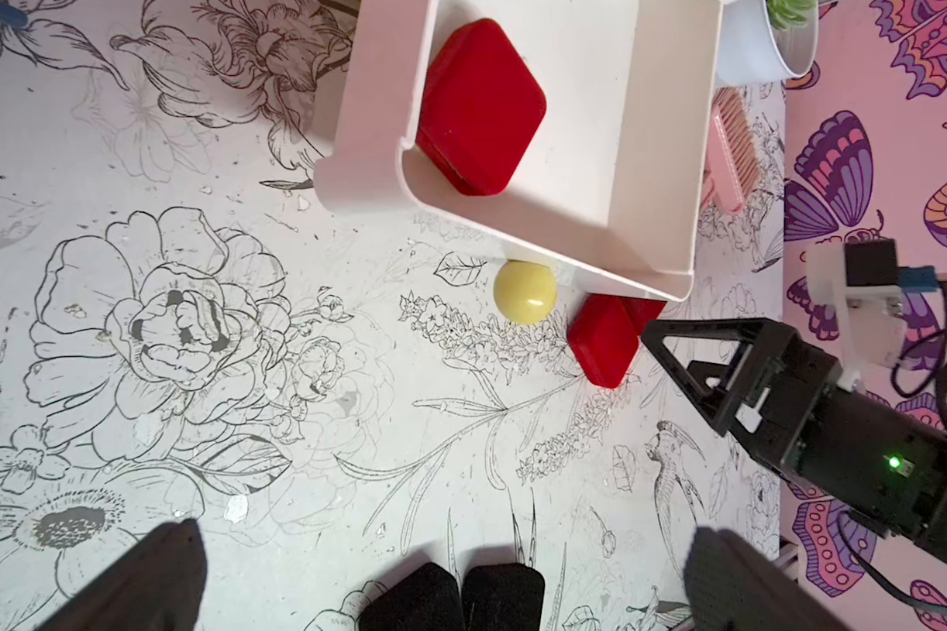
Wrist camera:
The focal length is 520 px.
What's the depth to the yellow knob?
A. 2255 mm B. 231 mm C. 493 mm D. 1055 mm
B
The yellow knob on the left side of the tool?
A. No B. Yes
A
